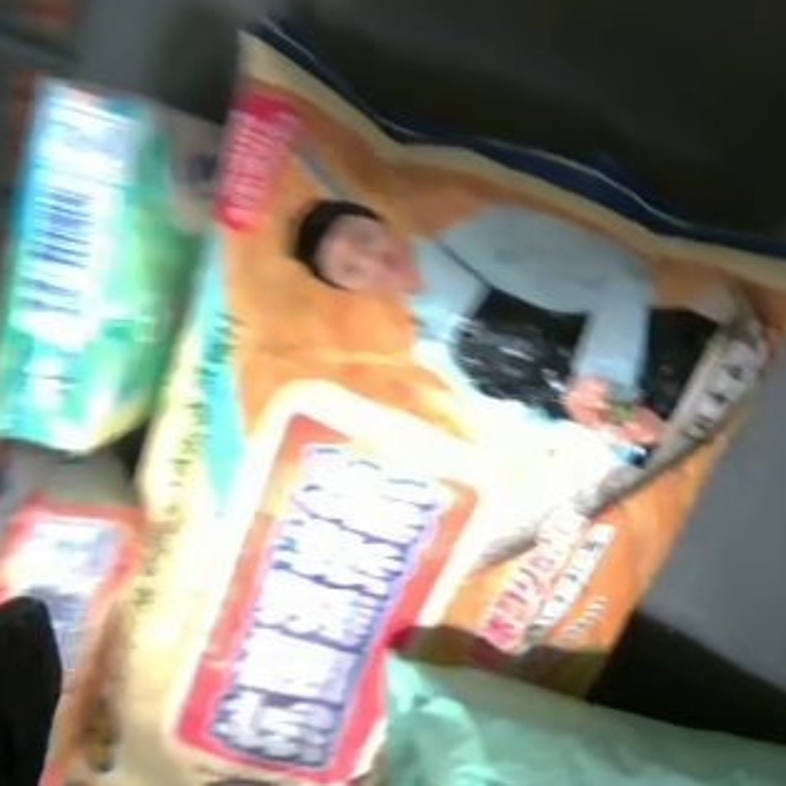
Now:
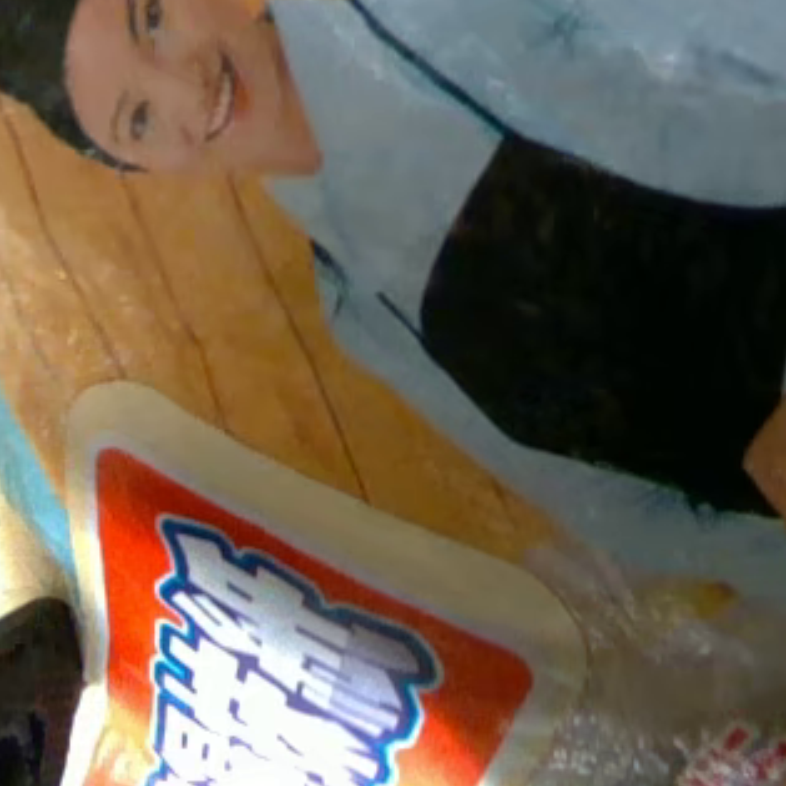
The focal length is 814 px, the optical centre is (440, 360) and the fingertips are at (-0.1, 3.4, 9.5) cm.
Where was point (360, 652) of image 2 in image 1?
[406, 498]
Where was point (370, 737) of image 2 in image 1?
[405, 543]
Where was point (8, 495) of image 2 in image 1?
[216, 437]
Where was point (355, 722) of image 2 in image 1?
[390, 541]
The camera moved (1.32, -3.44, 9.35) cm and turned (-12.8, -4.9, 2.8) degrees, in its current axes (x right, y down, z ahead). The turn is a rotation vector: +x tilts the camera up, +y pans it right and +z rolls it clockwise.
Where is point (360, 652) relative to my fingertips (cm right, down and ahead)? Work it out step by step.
Match in image 1: (406, 498)
Lens distortion: small
Without the rotation = (406, 498) rotated by (12.8, 4.9, -2.8) degrees = (478, 315)
Parallax in y = 315 - 652 = -337 px
Pixels from centre = 315 - 360 = -45 px
Depth = (focal length · move down - pixels from centre · move ahead) / parallax = (814 · (-3.44) - (-45) · 9.35) / (-337) = (-2800.16 - (-420.75)) / (-337) = -2379.41 / (-337) = 7.1 cm
Right of the camera = (x - centre x) · depth / focal length = (360 - 440) · 7.1 / 814 = -0.7 cm
Down from the camera = (y - centre y) · depth / focal length = (652 - 360) · 7.1 / 814 = 2.5 cm
From the fingertips = (right, down, depth) - fingertips = (-0.7, 2.5, 7.1) - (-0.1, 3.4, 9.5) = (-0.6, -0.9, -2.4) cm
Between the fingers? no
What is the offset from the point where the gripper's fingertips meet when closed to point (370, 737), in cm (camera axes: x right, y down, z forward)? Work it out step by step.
Match in image 1: (405, 543)
Lens distortion: small
Without the rotation = (405, 543) rotated by (12.8, 4.9, -2.8) degrees = (479, 358)
Parallax in y = 358 - 737 = -379 px
Pixels from centre = 358 - 360 = -2 px
Depth = (focal length · move down - pixels from centre · move ahead) / parallax = (814 · (-3.44) - (-2) · 9.35) / (-379) = (-2800.16 - (-18.7)) / (-379) = -2781.46 / (-379) = 7.3 cm
Right of the camera = (x - centre x) · depth / focal length = (370 - 440) · 7.3 / 814 = -0.6 cm
Down from the camera = (y - centre y) · depth / focal length = (737 - 360) · 7.3 / 814 = 3.4 cm
From the fingertips = (right, down, depth) - fingertips = (-0.6, 3.4, 7.3) - (-0.1, 3.4, 9.5) = (-0.5, 0.0, -2.2) cm
Between the fingers? yes
